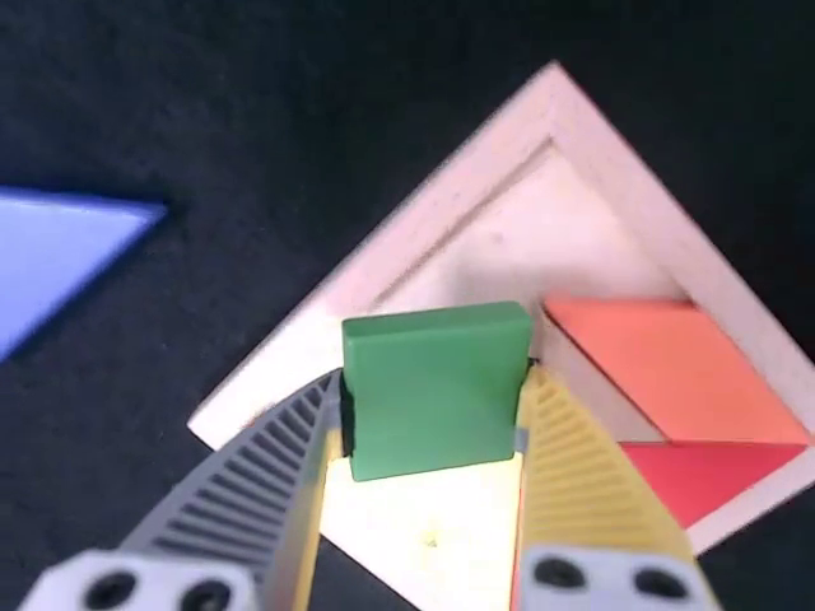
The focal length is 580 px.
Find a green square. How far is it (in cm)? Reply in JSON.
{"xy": [436, 409], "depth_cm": 12.0}
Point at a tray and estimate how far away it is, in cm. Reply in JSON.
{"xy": [383, 274], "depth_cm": 13.3}
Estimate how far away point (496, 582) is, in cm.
16.4
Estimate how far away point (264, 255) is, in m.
0.136
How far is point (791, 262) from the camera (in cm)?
13.1
